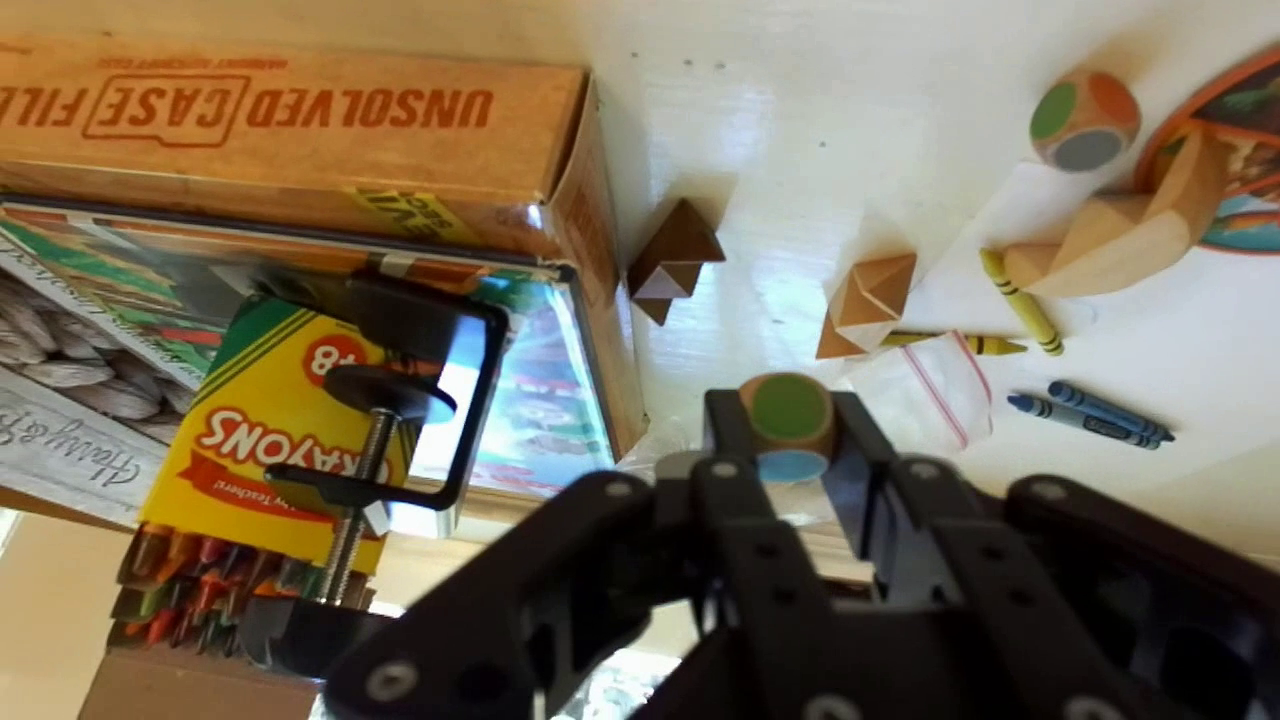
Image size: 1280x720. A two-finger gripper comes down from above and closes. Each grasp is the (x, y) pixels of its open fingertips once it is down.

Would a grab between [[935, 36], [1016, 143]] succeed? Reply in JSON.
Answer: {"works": false, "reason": "slips"}

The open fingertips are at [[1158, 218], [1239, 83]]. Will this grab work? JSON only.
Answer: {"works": false, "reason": "misses"}

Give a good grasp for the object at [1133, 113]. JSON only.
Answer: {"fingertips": [[1009, 86], [1152, 125]]}

